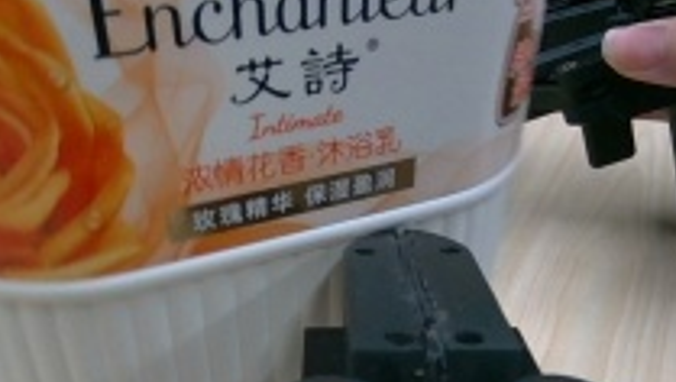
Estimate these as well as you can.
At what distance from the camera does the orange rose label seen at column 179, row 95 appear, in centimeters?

Close to 11 centimeters.

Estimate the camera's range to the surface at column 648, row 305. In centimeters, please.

Maybe 25 centimeters.

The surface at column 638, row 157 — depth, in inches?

Roughly 14 inches from the viewpoint.

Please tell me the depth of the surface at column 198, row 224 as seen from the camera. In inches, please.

Somewhere near 5 inches.

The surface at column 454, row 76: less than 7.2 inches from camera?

yes

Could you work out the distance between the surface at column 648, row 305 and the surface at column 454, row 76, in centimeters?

Roughly 17 centimeters in a straight line.

